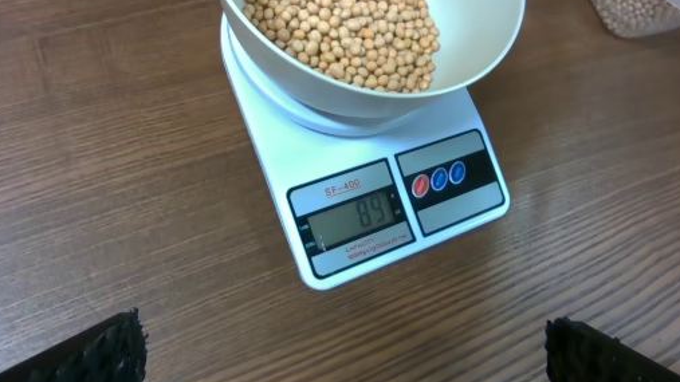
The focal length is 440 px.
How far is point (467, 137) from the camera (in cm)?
29.1
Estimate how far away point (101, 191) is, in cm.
24.5
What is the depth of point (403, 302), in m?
0.271
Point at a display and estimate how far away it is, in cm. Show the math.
Pixel: (338, 224)
Opposite edges: (314, 234), (389, 206)
Apparent size = sqrt((389 - 314)^2 + (234 - 206)^2) = 80 px
Actual size ≈ 4.9 cm
Depth = focal length * actual size / apparent size = 440 * 4.9 / 80 = 26.9 cm
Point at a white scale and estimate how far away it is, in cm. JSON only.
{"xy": [384, 185], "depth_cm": 26.7}
